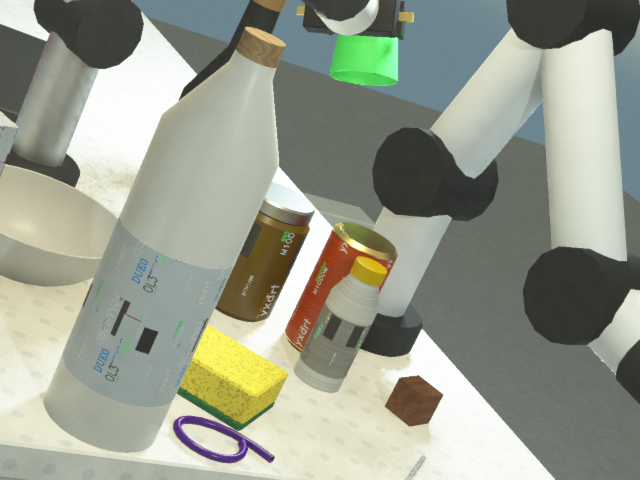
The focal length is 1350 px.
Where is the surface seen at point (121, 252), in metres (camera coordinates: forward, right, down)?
(0.926, -0.136, 0.009)

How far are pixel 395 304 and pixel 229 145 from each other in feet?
1.619

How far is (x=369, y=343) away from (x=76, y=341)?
0.438 meters

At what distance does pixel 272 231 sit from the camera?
1.237 meters

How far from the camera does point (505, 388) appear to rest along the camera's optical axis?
12.123 feet

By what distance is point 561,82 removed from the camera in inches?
47.37

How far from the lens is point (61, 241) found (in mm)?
1227

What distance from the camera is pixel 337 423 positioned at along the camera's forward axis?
1.162m

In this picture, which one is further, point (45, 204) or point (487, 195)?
point (487, 195)

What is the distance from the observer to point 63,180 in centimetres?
132.0

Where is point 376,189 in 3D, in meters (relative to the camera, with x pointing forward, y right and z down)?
(1.322, 0.055, -0.050)

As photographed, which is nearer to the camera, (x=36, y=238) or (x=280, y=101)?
(x=36, y=238)

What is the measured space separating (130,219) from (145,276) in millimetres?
41

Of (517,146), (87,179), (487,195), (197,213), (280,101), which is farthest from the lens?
(517,146)

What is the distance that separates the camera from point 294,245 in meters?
1.254

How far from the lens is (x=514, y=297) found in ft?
14.747

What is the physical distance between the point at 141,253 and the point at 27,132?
44.1cm
